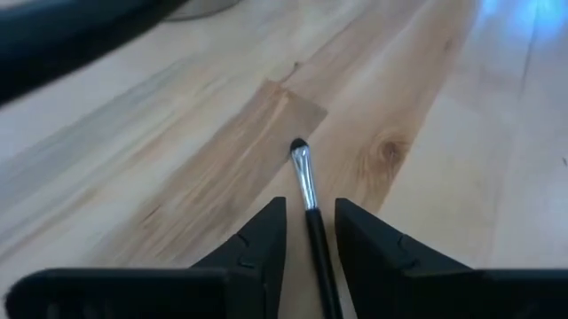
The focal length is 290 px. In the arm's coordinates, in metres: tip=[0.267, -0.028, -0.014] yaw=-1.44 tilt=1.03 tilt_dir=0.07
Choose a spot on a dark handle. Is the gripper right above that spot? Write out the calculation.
Dark handle: at (316, 229)
Where the gripper would land: (311, 215)
Offset right in the picture ≈ 0.002 m
Offset up in the picture ≈ -0.006 m
Picture right, in the arm's axes = (cos(yaw), sin(yaw)) = (cos(-1.44), sin(-1.44)) = (0.130, -0.991)
Picture up, in the arm's axes = (-sin(yaw), cos(yaw)) = (0.991, 0.130)
Move = offset right × picture right + offset up × picture up = 0.002 × (0.130, -0.991) + (-0.006) × (0.991, 0.130) = (-0.006, -0.003) m
Target = tip + move = (0.267, -0.028) + (-0.006, -0.003) = (0.261, -0.031) m
Distance to move = √((-0.006)² + (-0.003)²) = 0.007 m
Lined up (within 0.02 m)? 0.007 < 0.02, so yes
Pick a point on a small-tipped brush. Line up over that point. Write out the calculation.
Small-tipped brush: at (298, 147)
Where the gripper would land: (311, 215)
Offset right in the picture ≈ -0.004 m
Offset up in the picture ≈ 0.033 m
Picture right, in the arm's axes = (cos(yaw), sin(yaw)) = (cos(-1.44), sin(-1.44)) = (0.130, -0.991)
Picture up, in the arm's axes = (-sin(yaw), cos(yaw)) = (0.991, 0.130)
Move = offset right × picture right + offset up × picture up = -0.004 × (0.130, -0.991) + 0.033 × (0.991, 0.130) = (0.032, 0.008) m
Target = tip + move = (0.267, -0.028) + (0.032, 0.008) = (0.299, -0.020) m
Distance to move = √(0.032² + 0.008²) = 0.033 m
Already lined up (within 0.02 m)? 0.033 ≥ 0.02, so no
